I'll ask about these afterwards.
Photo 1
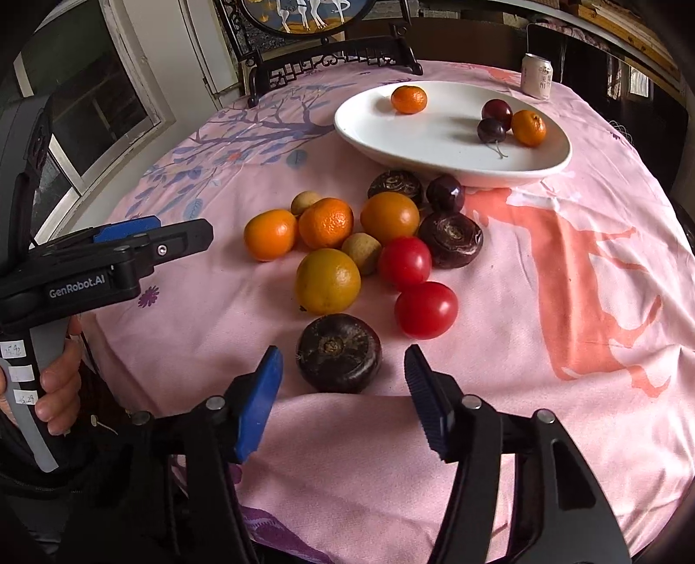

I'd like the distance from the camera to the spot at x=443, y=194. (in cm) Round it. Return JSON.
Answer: {"value_cm": 16}
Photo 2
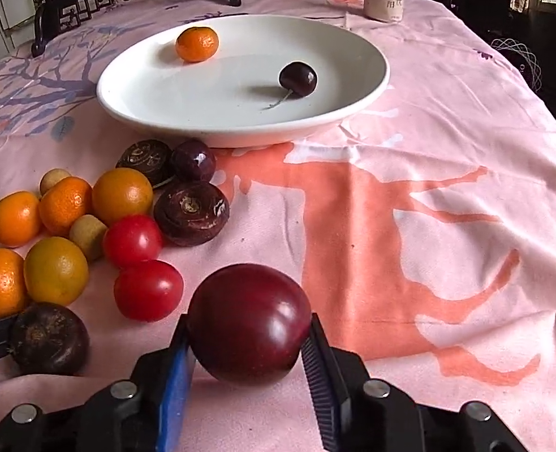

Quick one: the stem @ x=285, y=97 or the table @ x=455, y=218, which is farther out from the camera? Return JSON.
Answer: {"value": "stem"}
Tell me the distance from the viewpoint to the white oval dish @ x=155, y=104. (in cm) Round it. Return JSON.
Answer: {"value_cm": 27}
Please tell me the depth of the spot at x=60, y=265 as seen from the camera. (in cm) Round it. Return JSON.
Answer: {"value_cm": 15}
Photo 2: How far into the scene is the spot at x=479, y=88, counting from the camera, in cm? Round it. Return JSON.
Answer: {"value_cm": 31}
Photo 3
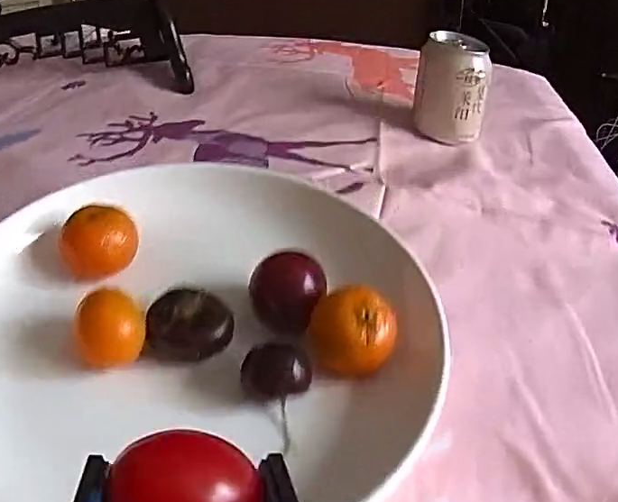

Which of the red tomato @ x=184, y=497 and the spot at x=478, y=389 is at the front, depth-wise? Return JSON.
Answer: {"value": "red tomato @ x=184, y=497"}
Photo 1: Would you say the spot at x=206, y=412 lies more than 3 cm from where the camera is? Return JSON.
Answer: {"value": true}
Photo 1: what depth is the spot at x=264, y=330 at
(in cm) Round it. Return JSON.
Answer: {"value_cm": 16}
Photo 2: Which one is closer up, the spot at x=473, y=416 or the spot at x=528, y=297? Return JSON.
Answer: {"value": "spot at x=473, y=416"}
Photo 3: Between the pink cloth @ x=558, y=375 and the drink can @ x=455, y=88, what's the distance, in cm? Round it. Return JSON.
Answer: {"value_cm": 26}
